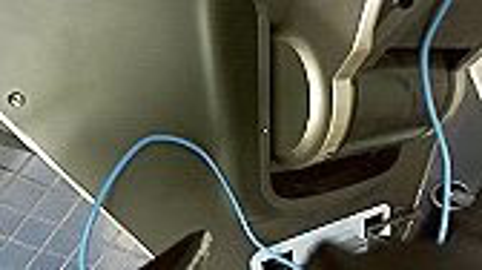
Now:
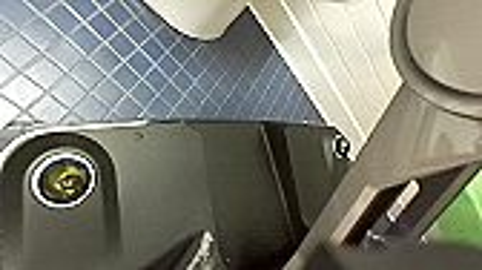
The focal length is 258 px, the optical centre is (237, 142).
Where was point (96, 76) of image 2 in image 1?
out of view
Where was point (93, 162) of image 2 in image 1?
out of view
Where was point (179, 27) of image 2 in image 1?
out of view
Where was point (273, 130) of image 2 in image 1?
out of view
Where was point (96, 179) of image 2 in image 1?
out of view
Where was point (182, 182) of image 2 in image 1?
out of view
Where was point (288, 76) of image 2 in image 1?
out of view
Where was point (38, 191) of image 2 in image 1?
out of view
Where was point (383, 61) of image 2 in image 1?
out of view
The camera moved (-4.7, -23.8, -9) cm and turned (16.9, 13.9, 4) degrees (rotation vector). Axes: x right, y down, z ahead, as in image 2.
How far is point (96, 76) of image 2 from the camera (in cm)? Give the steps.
Match in image 1: out of view, so can't triangulate
Estimated depth ≈ 54.7 cm
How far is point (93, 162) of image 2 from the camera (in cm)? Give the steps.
Match in image 1: out of view, so can't triangulate
Estimated depth ≈ 27.7 cm
